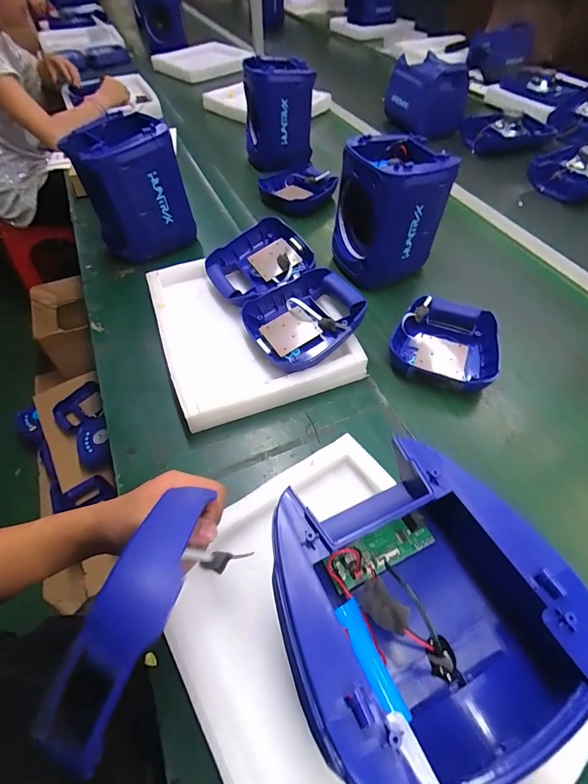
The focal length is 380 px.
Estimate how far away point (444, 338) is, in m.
0.620
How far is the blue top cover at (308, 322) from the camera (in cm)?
62.7
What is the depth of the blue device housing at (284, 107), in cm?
104.2
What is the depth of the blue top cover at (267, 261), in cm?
70.2
